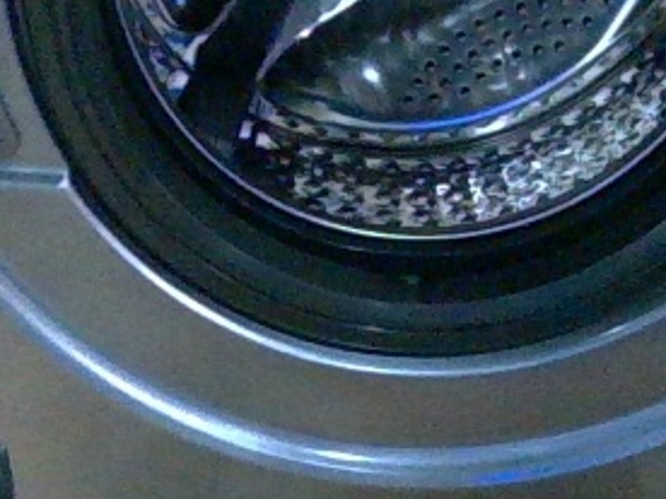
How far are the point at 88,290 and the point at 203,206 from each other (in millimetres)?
75

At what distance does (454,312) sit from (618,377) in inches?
3.68

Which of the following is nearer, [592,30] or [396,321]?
[396,321]

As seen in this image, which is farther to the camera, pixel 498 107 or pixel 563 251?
pixel 498 107

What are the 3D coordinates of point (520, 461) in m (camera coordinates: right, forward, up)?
(0.105, 0.540, -0.120)

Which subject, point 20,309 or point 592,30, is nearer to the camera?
point 20,309

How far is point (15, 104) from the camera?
1.459 feet

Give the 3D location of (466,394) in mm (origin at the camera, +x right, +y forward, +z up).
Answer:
(73, 526, -79)

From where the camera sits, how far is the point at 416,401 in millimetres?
529

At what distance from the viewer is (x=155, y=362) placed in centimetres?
52.0

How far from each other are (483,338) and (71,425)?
23.8 cm

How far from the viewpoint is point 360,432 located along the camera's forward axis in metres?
0.542

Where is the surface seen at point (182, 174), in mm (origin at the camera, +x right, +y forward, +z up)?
(-79, 504, 39)

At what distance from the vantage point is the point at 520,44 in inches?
34.47

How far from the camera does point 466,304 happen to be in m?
0.522

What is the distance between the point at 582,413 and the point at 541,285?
0.076 metres

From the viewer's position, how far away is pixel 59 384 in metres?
0.526

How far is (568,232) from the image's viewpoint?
0.540 meters

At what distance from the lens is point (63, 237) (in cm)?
48.0

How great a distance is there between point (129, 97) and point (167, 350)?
5.33 inches

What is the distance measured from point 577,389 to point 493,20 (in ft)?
1.452
